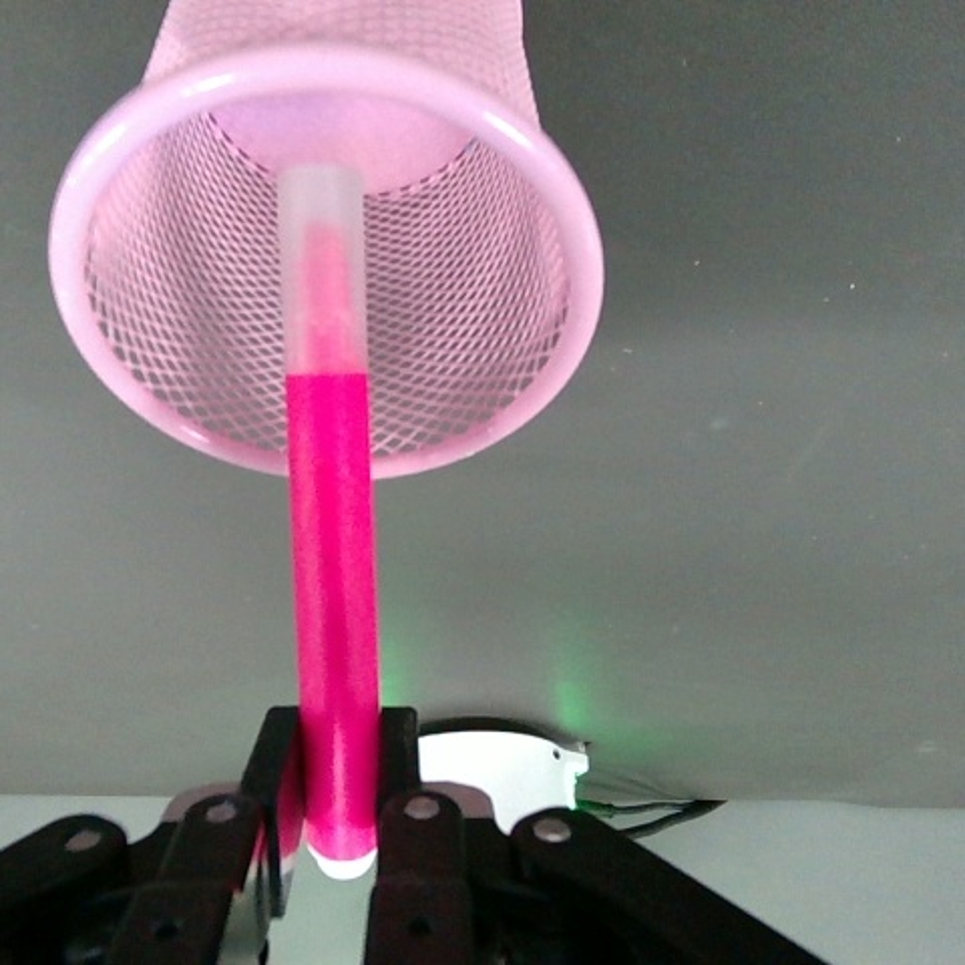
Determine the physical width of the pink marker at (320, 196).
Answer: Maybe 1.4 cm.
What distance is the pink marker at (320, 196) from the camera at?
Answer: 13.2 cm or so.
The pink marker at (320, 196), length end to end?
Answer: close to 13.0 cm
